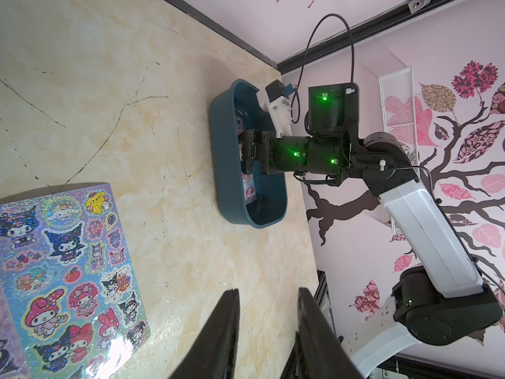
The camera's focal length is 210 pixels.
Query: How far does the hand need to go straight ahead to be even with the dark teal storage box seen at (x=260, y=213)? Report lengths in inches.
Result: ~12.1 inches
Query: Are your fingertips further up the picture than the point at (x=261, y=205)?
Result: no
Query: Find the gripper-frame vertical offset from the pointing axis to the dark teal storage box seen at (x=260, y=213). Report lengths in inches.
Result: down: 6.7 inches
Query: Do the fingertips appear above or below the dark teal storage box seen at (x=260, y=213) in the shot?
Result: below
